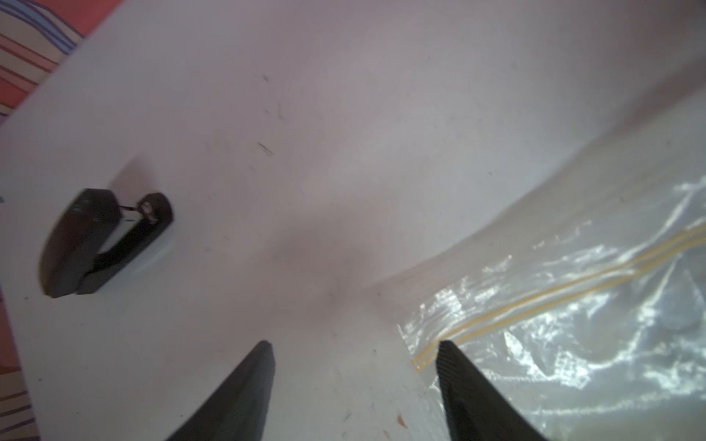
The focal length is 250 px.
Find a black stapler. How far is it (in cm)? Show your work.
Location: (89, 248)
Endpoints: (69, 204), (124, 266)
Size in pixels = √((124 - 69)² + (266 - 204)²) = 83 px
True size ≈ 5.8 cm
Depth = focal length × true size / size in pixels = 250 × 5.8 / 83 = 17.5 cm
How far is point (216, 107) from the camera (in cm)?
20.4
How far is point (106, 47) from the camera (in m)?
0.241
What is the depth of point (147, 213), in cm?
19.1
